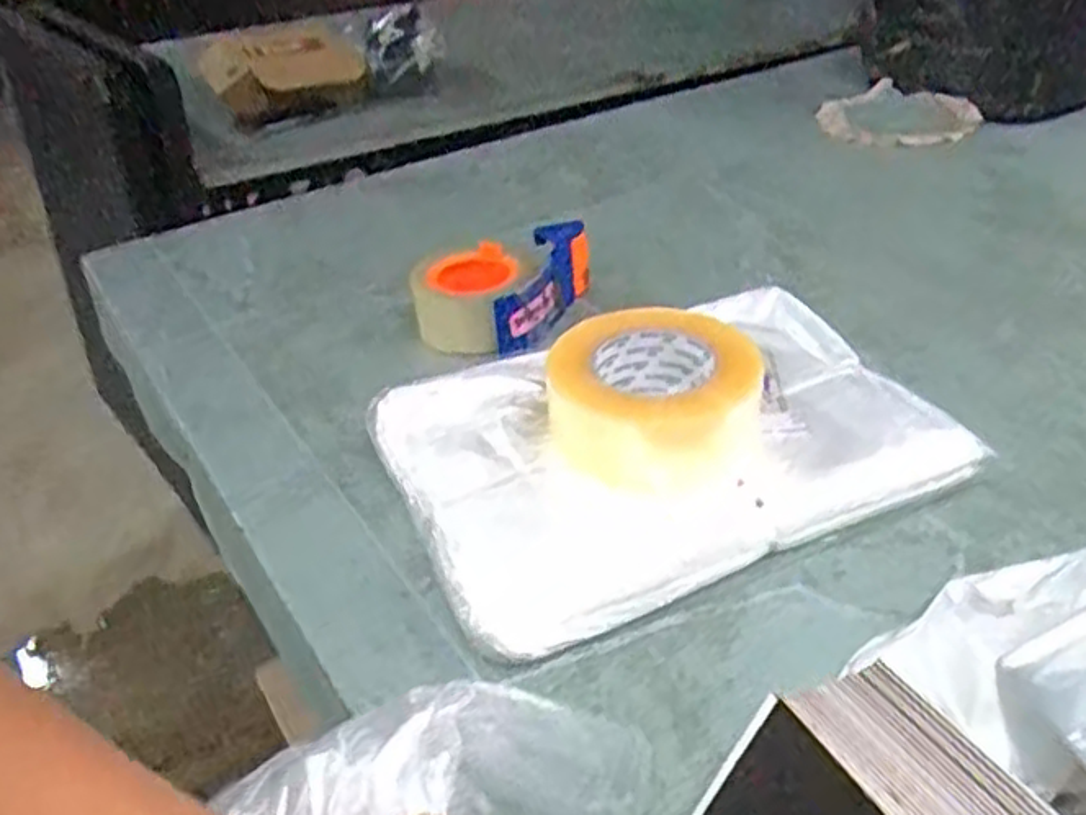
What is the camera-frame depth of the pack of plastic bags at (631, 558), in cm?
60.3
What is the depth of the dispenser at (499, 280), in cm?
77.8
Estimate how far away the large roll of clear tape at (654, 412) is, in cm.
58.6
